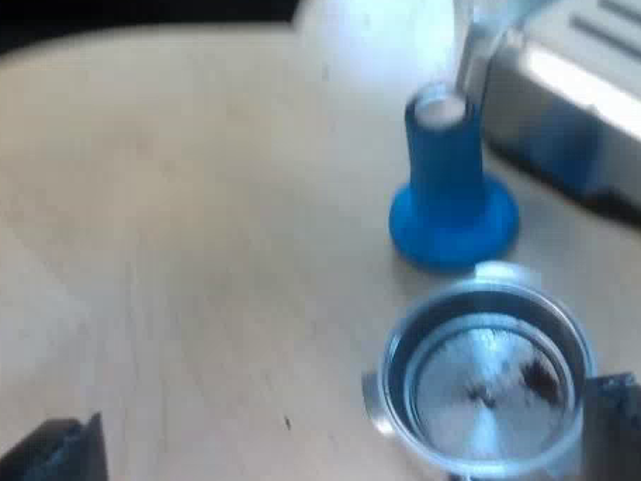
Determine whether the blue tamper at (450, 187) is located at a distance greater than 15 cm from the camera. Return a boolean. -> true
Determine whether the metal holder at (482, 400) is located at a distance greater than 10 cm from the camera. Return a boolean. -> true
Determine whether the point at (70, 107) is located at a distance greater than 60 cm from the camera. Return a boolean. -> false
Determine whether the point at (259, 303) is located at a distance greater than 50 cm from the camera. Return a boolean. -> false
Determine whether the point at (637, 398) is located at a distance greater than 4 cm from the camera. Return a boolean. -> true
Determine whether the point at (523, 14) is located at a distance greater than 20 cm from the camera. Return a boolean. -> true
